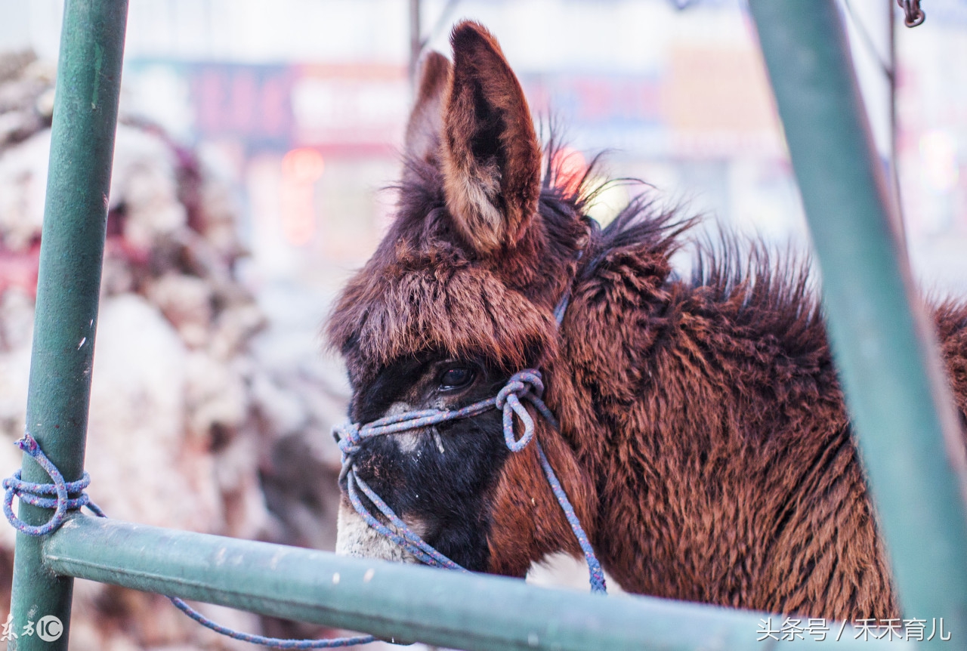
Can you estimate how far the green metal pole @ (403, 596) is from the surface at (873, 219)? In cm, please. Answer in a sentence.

Taking depth into account, the surface at (873, 219) and the green metal pole @ (403, 596) are 46.5 cm apart.

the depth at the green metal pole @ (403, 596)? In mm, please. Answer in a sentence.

From where the picture was taken, the green metal pole @ (403, 596) is about 756 mm away.

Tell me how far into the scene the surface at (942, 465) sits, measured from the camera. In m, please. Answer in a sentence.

The z-distance from the camera to the surface at (942, 465) is 0.644 m.

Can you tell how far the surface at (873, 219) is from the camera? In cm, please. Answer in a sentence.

In camera coordinates, the surface at (873, 219) has a depth of 66.6 cm.

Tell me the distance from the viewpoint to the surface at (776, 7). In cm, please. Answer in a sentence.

The distance between the lens and the surface at (776, 7) is 68.7 cm.

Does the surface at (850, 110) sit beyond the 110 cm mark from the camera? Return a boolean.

False

